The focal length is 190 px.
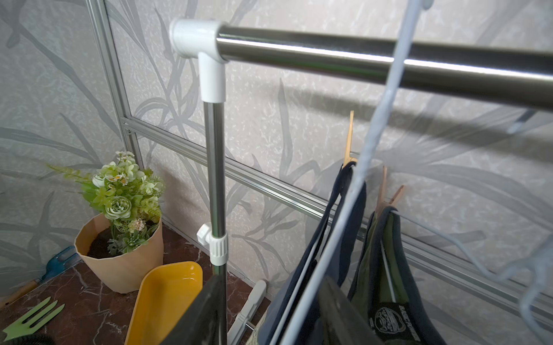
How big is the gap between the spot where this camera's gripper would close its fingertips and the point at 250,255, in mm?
579

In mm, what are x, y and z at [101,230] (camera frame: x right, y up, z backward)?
(-507, -158, -583)

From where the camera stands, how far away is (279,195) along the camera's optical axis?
0.43m

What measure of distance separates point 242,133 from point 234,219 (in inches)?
10.65

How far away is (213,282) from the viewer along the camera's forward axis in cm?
8.7

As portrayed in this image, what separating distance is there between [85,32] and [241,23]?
49.2cm

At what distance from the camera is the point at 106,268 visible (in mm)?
486

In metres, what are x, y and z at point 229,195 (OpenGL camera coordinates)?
(-0.121, -0.062, -0.578)

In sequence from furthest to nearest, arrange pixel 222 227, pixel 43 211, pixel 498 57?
pixel 43 211 → pixel 222 227 → pixel 498 57

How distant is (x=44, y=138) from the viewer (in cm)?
53.0

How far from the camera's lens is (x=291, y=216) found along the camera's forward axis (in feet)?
1.59

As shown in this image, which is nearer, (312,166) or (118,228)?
(312,166)

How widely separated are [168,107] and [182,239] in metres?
0.47

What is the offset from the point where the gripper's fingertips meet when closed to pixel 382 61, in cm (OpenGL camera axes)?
(6.1, 10.8, -1.1)

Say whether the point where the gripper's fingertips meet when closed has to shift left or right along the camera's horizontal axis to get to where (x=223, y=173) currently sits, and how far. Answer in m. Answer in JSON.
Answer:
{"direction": "left", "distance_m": 0.056}

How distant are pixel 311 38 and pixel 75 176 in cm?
66.5

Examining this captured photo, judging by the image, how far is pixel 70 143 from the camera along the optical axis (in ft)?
1.90

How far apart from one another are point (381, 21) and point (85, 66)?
74.3 cm

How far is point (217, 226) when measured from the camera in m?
0.26

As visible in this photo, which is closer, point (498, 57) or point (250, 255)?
point (498, 57)

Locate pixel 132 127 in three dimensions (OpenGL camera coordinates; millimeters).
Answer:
(-449, 142, -636)

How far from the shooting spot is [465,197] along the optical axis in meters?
0.29

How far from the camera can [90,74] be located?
0.57 m

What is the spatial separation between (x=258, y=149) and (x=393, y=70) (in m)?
0.36

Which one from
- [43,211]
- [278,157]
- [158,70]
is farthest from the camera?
[43,211]

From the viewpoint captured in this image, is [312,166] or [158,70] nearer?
[312,166]

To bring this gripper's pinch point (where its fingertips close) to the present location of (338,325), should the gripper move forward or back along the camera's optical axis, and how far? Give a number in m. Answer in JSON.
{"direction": "back", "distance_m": 0.026}
